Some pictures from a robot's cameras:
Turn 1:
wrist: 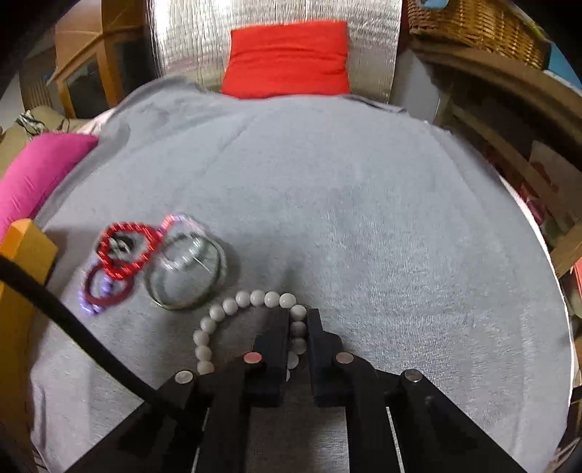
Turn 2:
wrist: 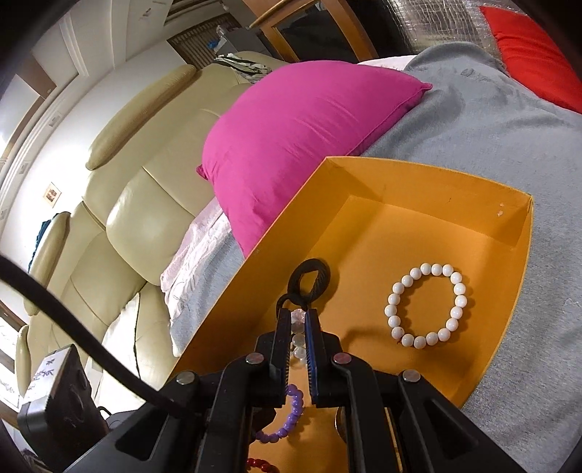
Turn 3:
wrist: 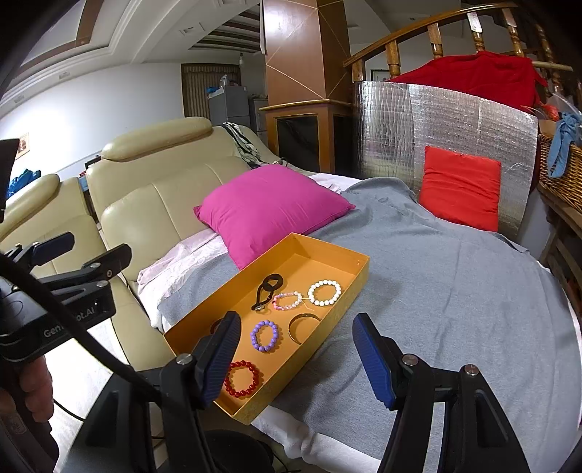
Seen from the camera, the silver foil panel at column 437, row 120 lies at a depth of 30.4 in.
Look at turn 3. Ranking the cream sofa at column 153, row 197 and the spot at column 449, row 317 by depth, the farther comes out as the cream sofa at column 153, row 197.
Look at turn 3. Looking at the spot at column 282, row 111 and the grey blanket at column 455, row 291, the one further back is the spot at column 282, row 111.
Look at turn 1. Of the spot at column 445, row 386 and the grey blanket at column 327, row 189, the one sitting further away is the grey blanket at column 327, row 189.
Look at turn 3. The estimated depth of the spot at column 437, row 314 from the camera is 14.1 in.
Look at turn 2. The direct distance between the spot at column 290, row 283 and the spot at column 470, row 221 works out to 7.2 in.
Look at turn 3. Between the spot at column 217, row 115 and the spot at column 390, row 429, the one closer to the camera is the spot at column 390, row 429.
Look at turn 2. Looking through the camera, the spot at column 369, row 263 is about 7.7 in away.
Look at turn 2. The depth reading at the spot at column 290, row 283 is 8.9 in.
